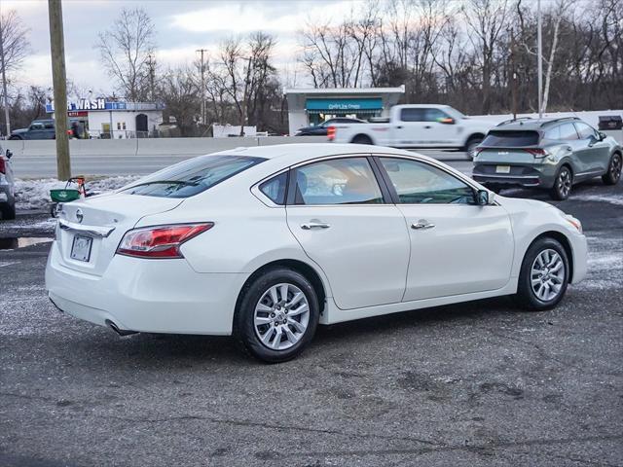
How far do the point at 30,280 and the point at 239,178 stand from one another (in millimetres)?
3982

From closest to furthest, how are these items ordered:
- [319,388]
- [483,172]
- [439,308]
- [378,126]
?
[319,388] < [439,308] < [483,172] < [378,126]

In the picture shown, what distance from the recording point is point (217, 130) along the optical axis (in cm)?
7306

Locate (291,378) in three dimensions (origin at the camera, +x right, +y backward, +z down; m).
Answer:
(-0.13, -5.35, 0.96)

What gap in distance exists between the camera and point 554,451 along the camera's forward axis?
417cm

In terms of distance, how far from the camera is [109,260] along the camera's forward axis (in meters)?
5.32

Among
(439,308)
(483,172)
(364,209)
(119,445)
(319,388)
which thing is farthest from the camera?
(483,172)

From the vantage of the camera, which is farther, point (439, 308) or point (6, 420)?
point (439, 308)

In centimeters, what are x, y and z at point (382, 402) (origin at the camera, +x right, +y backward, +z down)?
(43, -489, 102)

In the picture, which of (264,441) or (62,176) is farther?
(62,176)

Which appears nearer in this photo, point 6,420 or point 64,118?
point 6,420

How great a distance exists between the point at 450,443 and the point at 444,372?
1.21 metres

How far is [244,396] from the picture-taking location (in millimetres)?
5004

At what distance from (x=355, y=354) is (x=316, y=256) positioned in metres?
0.81

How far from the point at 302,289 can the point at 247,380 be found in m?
0.75

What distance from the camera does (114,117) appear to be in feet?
249

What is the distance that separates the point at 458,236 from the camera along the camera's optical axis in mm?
6500

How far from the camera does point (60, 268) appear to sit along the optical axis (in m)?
5.81

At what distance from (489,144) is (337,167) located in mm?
10864

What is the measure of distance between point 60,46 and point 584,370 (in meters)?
14.2

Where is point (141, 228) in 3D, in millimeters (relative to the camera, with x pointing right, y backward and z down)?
(-1104, -5254, -35)

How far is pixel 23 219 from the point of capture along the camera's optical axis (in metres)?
14.4

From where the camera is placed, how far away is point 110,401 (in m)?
4.92
